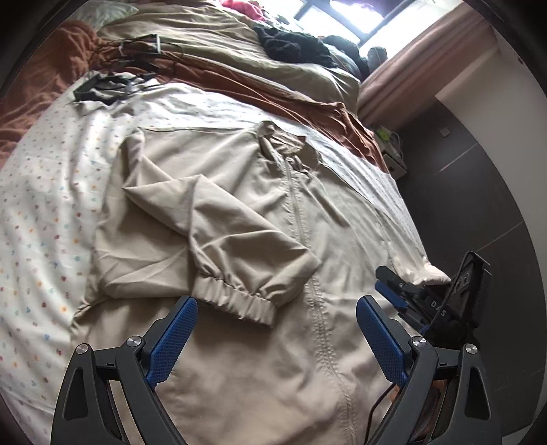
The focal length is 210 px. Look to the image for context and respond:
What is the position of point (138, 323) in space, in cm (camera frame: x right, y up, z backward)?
(-13.9, -8.7, -16.8)

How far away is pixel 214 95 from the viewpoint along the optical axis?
0.437m

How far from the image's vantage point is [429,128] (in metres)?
1.290

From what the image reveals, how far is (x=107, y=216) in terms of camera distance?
0.194 m

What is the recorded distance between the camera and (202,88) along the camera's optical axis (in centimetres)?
43.6

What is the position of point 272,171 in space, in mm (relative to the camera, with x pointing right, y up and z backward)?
(-5, 132, -405)

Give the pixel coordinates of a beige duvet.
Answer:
(212, 44)

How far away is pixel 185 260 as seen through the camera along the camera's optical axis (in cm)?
23.1

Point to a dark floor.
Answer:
[478,191]

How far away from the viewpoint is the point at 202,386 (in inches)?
6.60

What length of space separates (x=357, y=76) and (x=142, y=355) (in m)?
1.829

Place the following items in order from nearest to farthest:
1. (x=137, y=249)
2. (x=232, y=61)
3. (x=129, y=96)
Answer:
(x=137, y=249) → (x=129, y=96) → (x=232, y=61)

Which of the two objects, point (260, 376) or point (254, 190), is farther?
point (254, 190)

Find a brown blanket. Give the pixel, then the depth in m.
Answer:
(280, 92), 0.591 m

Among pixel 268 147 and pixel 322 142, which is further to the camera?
pixel 322 142

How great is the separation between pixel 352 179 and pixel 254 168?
37.3 cm

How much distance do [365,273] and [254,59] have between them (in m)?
0.792

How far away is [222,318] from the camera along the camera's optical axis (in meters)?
0.226

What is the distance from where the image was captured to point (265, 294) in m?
0.250

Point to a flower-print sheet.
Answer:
(44,205)

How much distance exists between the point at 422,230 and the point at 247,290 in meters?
1.676

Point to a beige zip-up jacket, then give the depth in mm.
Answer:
(342, 233), 437 mm
